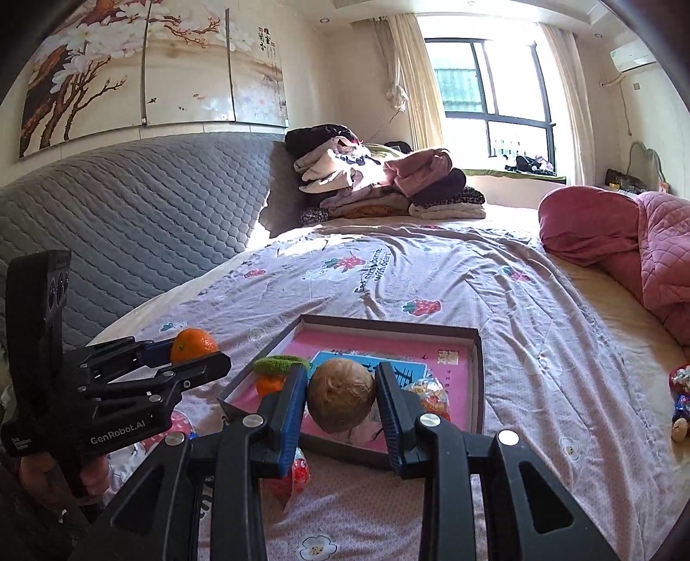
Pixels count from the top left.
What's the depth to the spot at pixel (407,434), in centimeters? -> 7.0
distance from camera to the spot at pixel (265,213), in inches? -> 47.7
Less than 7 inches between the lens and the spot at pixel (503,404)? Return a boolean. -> False
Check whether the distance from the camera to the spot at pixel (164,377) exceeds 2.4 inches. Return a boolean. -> True
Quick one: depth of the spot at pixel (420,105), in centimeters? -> 198.3
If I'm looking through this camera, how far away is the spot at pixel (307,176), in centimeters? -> 133.2
